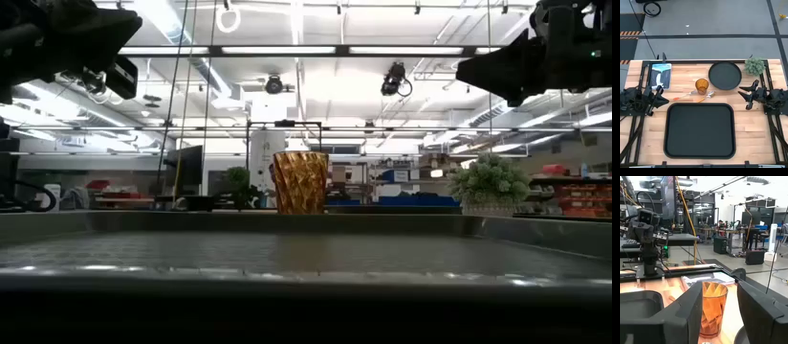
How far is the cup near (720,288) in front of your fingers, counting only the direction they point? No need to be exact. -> It's 24cm.
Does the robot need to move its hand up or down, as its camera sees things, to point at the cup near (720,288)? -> The gripper should go down.
